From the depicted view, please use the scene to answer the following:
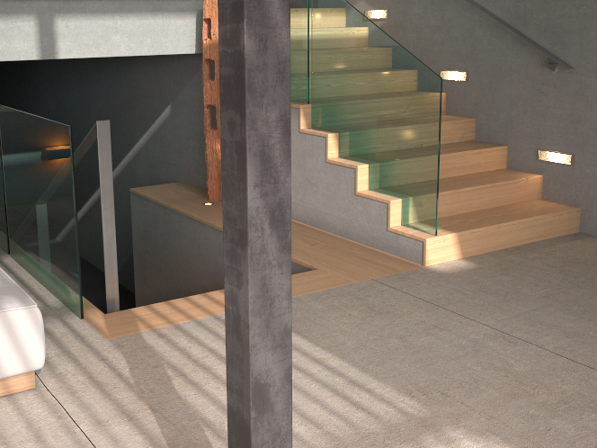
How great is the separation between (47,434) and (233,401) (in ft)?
3.76

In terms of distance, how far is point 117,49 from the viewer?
6.08 m

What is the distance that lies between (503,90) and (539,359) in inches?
114

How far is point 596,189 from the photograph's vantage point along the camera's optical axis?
215 inches

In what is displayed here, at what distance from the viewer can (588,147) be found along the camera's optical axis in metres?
5.45

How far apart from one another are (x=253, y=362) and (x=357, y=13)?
3.64m

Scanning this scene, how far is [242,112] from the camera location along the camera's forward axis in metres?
1.80

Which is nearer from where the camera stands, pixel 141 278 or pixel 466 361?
pixel 466 361

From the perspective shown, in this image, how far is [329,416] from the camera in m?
3.02

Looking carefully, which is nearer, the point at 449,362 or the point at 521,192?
the point at 449,362

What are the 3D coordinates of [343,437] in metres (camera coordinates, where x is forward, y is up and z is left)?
(2.87, -0.76, -0.16)

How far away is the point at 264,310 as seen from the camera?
6.34 ft

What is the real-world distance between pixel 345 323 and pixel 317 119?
2113 millimetres

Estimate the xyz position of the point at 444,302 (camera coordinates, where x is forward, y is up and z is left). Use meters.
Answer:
(4.23, -0.41, -0.76)

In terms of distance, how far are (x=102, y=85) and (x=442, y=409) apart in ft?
22.0

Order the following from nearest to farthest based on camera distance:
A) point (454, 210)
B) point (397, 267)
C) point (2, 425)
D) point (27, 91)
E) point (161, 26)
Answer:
point (2, 425), point (397, 267), point (454, 210), point (161, 26), point (27, 91)

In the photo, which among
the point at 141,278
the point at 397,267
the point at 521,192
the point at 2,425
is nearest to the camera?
the point at 2,425

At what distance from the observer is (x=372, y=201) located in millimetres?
5148

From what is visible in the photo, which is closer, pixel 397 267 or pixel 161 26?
pixel 397 267

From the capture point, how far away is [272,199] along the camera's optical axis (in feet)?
6.17

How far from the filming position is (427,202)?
4863mm

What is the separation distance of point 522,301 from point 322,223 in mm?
1761

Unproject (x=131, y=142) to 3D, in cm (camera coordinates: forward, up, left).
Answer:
(827, 86, 176)
